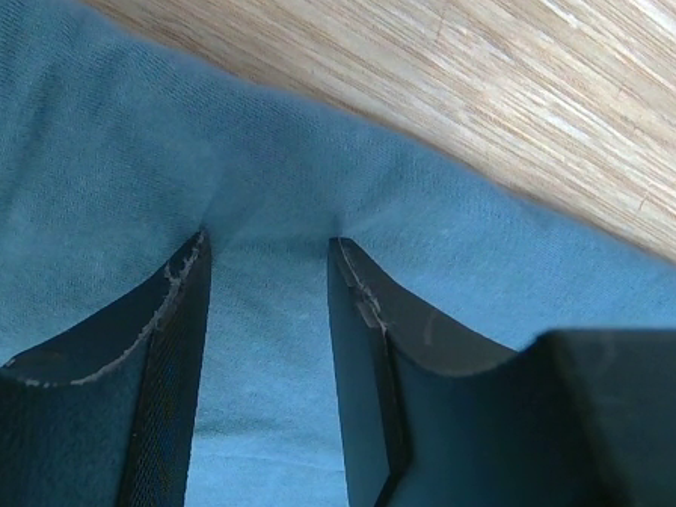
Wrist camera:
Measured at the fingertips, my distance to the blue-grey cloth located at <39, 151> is 2.3 inches.
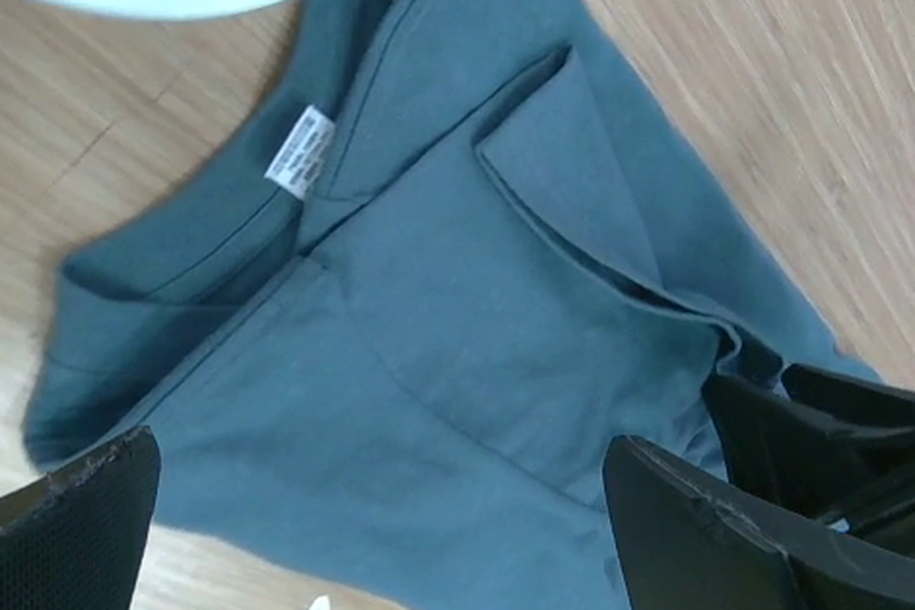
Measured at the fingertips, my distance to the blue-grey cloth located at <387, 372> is 4.9 inches.
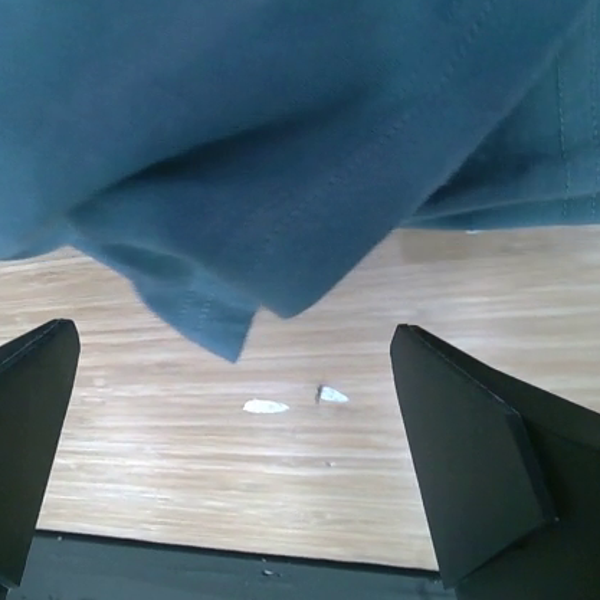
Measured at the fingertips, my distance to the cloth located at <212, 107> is 2.4 inches.
